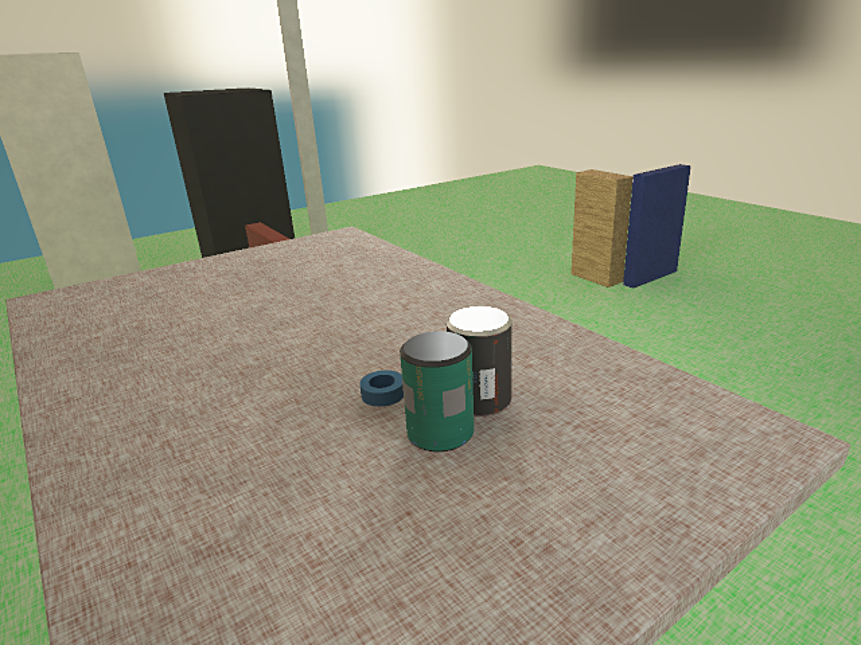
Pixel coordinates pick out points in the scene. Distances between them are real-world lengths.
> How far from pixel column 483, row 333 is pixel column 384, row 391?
15.1cm
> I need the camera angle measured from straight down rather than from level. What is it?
65°
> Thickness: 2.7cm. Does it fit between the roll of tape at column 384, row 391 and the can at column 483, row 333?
Yes
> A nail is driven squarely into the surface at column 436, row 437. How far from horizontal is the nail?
0°
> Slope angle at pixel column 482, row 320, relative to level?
0°
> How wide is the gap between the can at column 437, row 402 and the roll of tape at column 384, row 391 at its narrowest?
4.8cm
